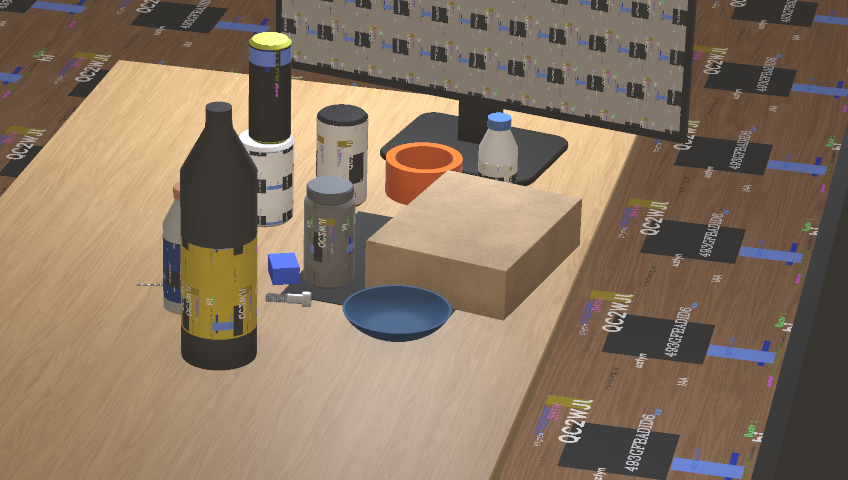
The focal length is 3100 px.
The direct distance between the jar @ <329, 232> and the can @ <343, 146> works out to 0.8 ft.
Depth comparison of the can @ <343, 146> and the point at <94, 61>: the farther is the point at <94, 61>.
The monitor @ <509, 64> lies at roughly 13.4 ft from the camera.
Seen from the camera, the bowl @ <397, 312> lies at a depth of 12.2 ft.
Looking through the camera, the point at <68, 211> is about 13.0 ft away.
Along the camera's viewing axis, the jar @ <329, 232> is 12.2 ft out.
